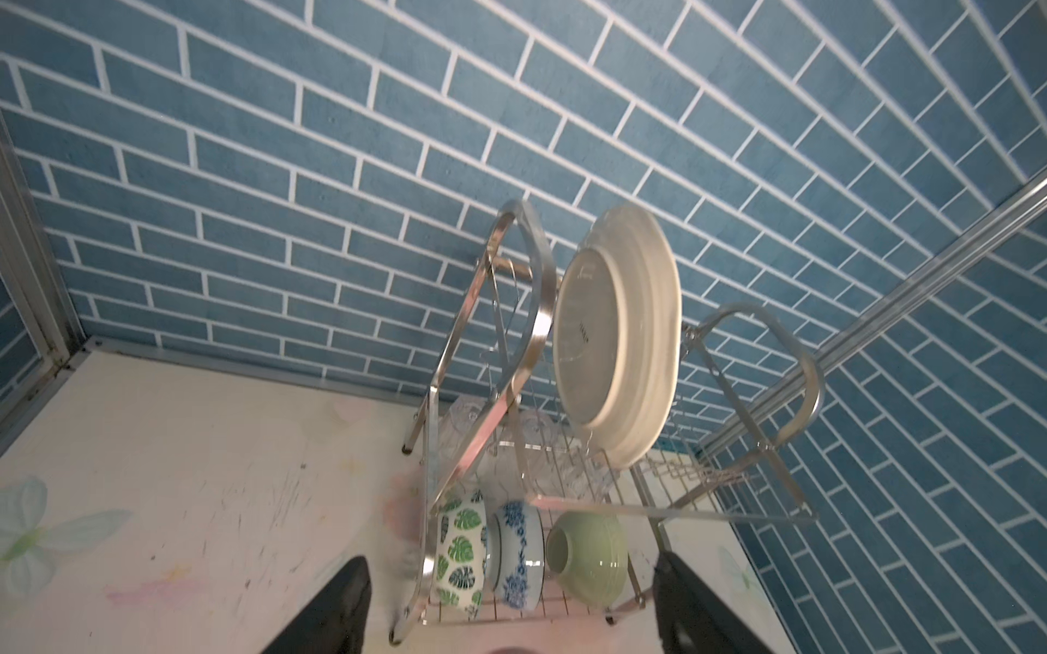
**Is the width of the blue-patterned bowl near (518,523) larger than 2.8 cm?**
yes

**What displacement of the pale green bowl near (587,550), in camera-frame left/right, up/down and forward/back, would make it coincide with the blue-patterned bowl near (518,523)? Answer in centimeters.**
left 8.3, up 4.3 and back 3.0

